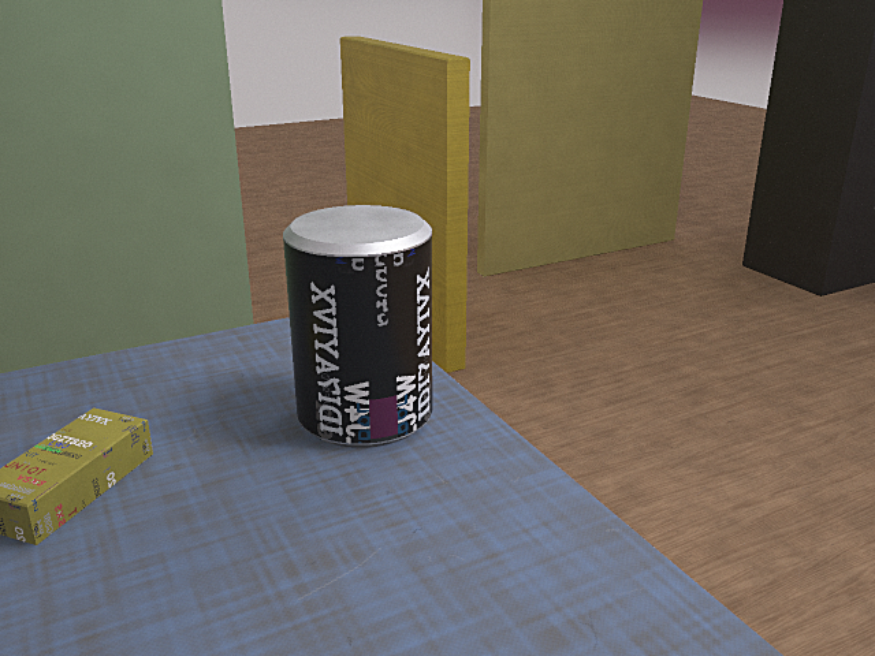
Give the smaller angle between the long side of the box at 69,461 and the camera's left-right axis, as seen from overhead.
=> 69°.
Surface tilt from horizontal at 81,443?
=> 0°.
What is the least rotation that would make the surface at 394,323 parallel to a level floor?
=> 90°.
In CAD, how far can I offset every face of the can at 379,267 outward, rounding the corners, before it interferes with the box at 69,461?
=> 2.9 inches.
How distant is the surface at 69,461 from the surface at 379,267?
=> 6.6 inches.
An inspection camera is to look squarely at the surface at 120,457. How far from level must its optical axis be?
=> 0°.
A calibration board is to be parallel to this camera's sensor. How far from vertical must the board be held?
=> 24°.
